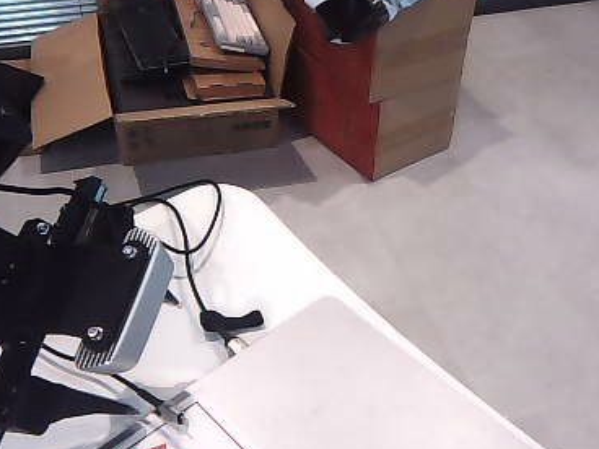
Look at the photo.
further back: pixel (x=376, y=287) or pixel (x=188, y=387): Pixel (x=376, y=287)
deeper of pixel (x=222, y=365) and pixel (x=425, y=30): Pixel (x=425, y=30)
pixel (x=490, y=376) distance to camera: 4.6 feet
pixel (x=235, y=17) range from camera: 6.6 feet
